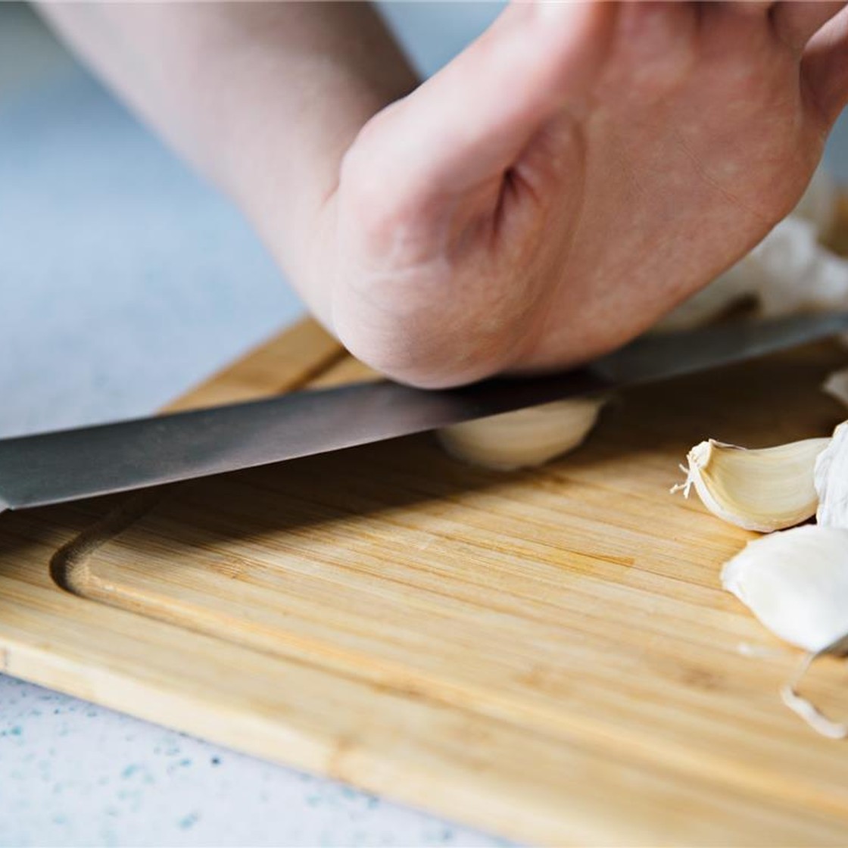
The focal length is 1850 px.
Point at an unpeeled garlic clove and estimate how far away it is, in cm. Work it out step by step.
Location: (522, 434)
Edges: (446, 449), (597, 417)
Apparent span = sqrt((597 - 446)^2 + (449 - 417)^2) = 154 px
Actual span: about 3.0 cm
Depth = focal length * actual span / apparent span = 1850 * 3.0 / 154 = 36.0 cm
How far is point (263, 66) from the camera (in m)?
0.40
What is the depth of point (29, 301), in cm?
47.3
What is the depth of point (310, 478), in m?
0.36
